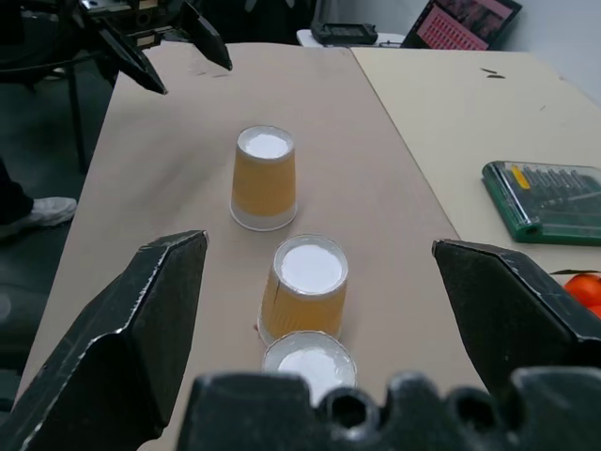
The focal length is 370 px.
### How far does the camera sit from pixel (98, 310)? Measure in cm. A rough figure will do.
Estimated at 6 centimetres.

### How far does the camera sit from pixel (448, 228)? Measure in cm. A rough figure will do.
Estimated at 43 centimetres.

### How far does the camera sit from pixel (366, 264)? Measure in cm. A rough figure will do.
Estimated at 39 centimetres.

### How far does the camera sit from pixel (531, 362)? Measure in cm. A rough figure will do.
Estimated at 6 centimetres.

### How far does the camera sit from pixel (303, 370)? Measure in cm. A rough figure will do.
Estimated at 21 centimetres.

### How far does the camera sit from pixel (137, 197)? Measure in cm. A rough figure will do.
Estimated at 40 centimetres.

